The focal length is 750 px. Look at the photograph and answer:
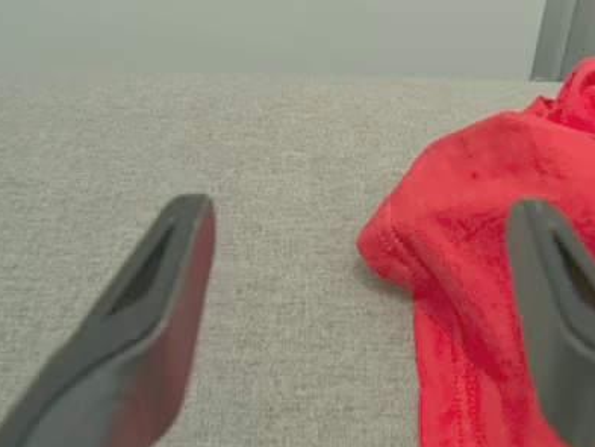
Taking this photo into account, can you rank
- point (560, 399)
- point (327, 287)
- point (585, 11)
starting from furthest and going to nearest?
point (585, 11) > point (327, 287) > point (560, 399)

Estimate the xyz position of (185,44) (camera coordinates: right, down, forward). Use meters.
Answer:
(-0.112, -0.181, 0.742)

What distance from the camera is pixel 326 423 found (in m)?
0.227

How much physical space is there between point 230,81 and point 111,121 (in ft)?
0.288

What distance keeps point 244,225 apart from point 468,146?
0.317ft

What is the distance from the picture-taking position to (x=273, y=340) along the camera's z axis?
0.253 metres

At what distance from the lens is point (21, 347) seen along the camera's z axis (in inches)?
9.81

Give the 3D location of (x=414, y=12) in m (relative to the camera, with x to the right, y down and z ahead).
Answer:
(0.117, -0.211, 0.724)

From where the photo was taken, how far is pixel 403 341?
0.832 ft

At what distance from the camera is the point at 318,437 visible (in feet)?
0.733

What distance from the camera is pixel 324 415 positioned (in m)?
0.229

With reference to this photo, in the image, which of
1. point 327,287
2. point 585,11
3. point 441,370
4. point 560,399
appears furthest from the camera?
point 585,11

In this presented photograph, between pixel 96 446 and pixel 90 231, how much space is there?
0.774 feet

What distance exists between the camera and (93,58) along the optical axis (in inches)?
29.48

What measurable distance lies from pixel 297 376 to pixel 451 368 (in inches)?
1.98

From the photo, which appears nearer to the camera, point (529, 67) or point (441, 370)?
point (441, 370)

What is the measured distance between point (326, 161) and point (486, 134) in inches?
4.00

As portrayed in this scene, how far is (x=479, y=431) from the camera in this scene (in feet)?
0.729

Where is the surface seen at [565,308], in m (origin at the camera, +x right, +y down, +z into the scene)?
(0.031, 0.010, 0.084)

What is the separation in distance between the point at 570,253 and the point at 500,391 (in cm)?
15.2

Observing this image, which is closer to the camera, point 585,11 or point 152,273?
point 152,273

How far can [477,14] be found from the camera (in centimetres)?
72.5

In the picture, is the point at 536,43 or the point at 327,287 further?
the point at 536,43
